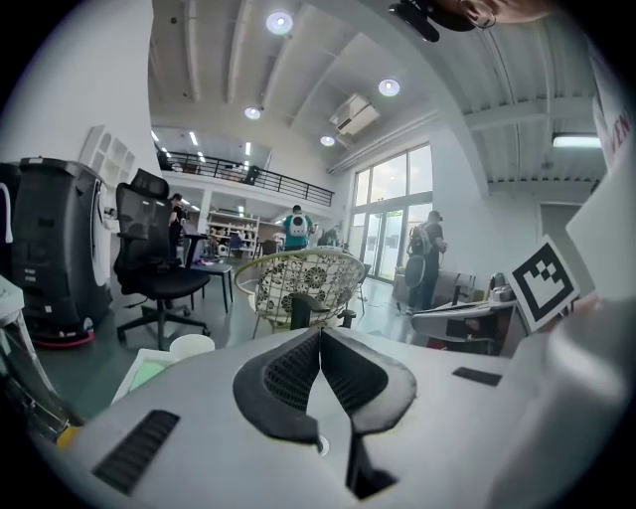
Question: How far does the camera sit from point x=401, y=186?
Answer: 4.04 m.

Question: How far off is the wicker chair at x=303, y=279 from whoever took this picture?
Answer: 0.44 m.

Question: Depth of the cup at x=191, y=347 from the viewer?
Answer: 0.19 m.

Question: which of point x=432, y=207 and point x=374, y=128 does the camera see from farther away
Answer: Point x=374, y=128.

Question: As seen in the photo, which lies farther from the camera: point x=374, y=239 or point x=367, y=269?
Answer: Point x=374, y=239.

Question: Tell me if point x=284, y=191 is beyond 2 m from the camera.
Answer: Yes.

